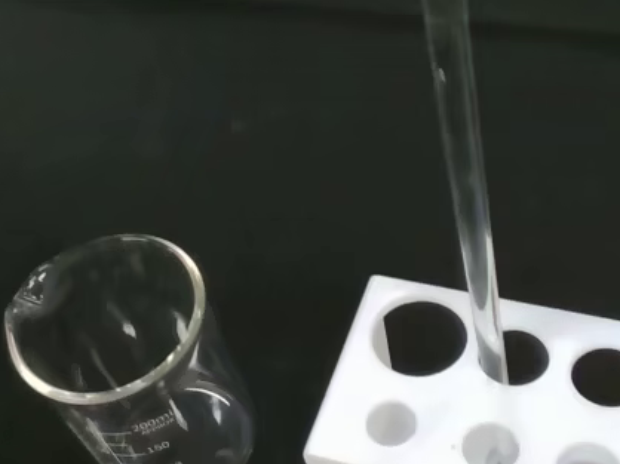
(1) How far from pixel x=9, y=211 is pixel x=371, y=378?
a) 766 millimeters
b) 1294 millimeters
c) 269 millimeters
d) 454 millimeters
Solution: c)
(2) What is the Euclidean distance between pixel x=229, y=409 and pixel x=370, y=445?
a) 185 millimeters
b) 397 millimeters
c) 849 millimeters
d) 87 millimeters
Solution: d)
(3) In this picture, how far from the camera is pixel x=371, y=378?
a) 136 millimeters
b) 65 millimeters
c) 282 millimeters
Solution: c)
